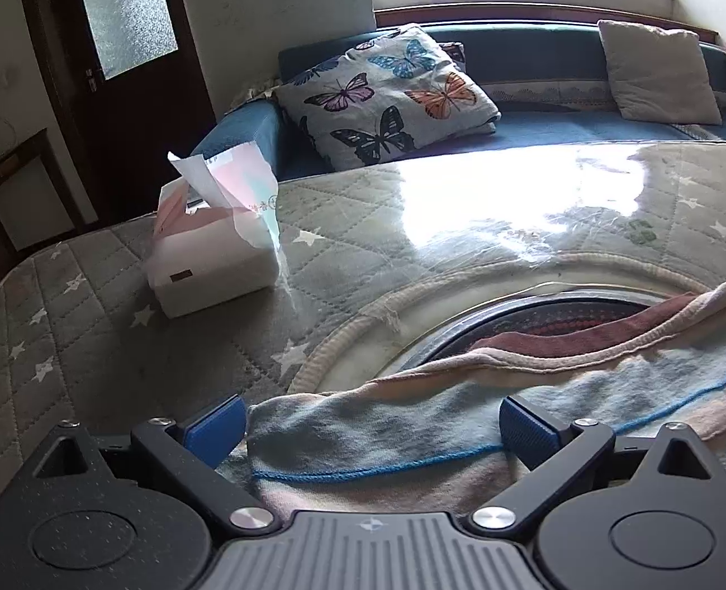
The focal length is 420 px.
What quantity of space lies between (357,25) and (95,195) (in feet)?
5.30

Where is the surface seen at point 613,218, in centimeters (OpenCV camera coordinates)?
(19.1, -5.9, 27.3)

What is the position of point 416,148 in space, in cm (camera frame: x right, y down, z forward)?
(16.4, -45.6, 123.5)

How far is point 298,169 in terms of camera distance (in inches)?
49.10

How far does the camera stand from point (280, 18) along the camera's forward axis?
1.44 meters

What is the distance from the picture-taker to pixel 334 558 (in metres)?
0.05

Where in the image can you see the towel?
(566, 409)

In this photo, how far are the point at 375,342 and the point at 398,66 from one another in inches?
51.88

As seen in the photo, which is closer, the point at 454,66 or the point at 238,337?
the point at 238,337

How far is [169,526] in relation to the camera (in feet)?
0.17

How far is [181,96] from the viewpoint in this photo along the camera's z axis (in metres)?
1.73

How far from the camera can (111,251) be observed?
0.38 meters

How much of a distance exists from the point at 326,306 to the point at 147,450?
0.17 m

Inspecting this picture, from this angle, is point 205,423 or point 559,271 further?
point 559,271

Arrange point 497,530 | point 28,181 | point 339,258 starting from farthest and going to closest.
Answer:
point 28,181
point 339,258
point 497,530

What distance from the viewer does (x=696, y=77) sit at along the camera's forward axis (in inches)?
48.58

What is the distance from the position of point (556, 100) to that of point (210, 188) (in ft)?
5.66

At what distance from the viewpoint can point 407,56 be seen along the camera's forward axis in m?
1.27

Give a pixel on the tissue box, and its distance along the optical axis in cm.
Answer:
(214, 263), 25.0 cm
